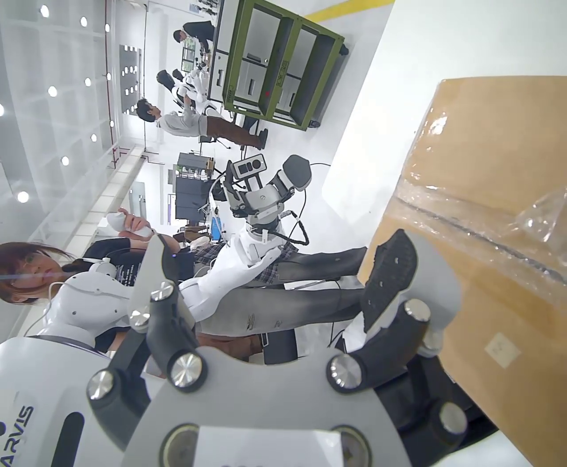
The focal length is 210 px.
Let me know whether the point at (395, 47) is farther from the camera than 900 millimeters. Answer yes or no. No
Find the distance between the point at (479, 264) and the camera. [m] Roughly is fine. 0.15 meters, roughly.
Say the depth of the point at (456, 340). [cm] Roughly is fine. 17 centimeters from the camera.
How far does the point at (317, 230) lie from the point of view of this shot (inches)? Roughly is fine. About 66 inches.
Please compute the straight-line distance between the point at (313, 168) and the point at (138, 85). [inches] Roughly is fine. That's roughly 216 inches.
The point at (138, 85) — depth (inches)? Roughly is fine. 191 inches, roughly.
